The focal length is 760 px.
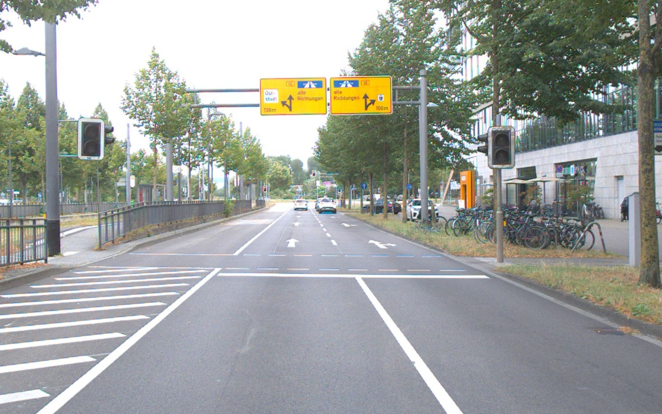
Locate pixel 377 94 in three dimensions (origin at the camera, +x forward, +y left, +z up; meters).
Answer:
(36.56, -2.23, 5.17)

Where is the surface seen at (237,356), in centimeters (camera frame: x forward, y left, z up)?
(741, 92, -139)

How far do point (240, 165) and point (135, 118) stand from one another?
4123 cm

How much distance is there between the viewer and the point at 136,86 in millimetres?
31354

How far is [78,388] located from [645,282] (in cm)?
923

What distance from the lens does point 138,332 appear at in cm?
869

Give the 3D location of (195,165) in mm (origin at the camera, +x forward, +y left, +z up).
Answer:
(42120, 7596, 2203)

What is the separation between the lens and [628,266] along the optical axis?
15.6 metres

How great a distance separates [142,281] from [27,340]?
5.80m

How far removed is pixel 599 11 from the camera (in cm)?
1445

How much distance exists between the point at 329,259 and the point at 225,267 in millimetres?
3591

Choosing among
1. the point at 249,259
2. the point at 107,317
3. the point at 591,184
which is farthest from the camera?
the point at 591,184

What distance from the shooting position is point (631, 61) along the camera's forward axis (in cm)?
1490

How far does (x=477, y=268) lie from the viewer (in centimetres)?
1693

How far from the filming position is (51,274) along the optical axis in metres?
14.5

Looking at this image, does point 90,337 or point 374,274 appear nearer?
point 90,337

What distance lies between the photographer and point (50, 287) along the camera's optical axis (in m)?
12.7

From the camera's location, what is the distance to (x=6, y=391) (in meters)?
5.98

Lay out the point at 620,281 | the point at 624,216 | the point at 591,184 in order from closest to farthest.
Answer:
1. the point at 620,281
2. the point at 624,216
3. the point at 591,184

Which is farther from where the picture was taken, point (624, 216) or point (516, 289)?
point (624, 216)

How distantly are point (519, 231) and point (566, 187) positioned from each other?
3413 cm

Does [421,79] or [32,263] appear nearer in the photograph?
[32,263]

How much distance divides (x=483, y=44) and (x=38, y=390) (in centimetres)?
1768
